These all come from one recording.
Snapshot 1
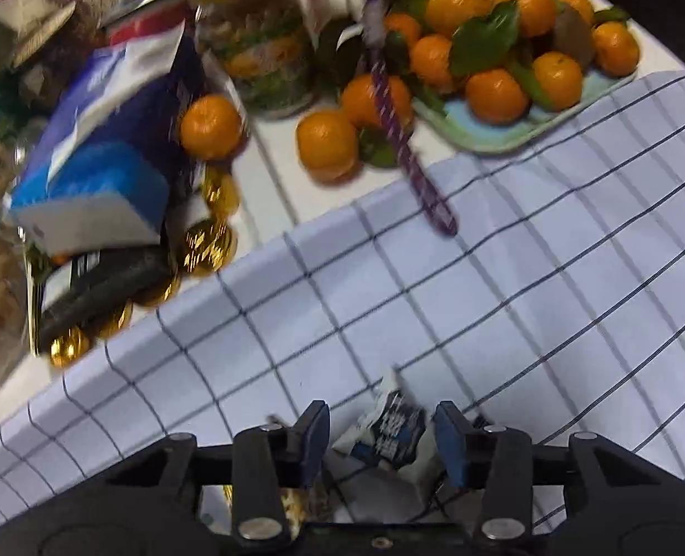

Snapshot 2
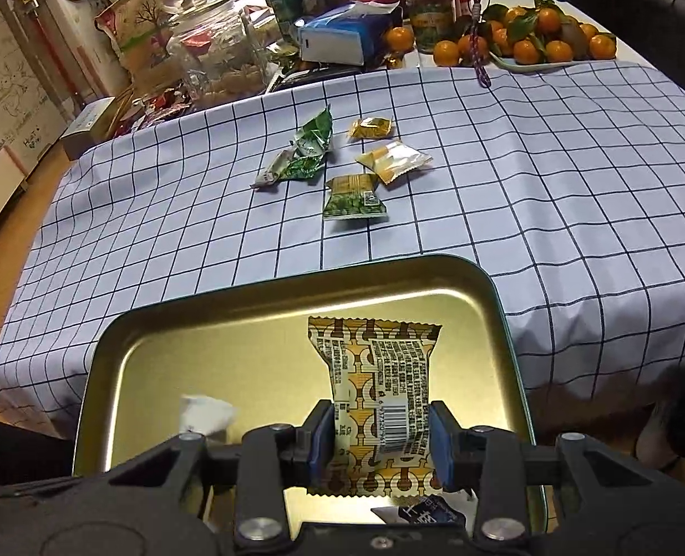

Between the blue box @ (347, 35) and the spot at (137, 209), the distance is 37.2 cm.
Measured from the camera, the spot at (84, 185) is 55.3 cm away.
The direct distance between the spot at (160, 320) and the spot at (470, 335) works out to 24.4 cm.
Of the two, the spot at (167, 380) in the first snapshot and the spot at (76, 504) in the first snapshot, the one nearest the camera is the spot at (76, 504) in the first snapshot.
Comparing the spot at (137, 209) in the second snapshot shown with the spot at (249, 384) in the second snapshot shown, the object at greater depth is the spot at (137, 209) in the second snapshot shown.
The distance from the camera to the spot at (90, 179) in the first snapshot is 19.9 cm.
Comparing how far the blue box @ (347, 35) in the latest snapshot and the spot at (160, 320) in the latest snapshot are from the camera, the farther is the blue box @ (347, 35) in the latest snapshot.
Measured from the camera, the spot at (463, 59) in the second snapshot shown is 51.0 cm away.
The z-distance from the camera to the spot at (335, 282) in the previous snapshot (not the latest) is 23.0 cm.
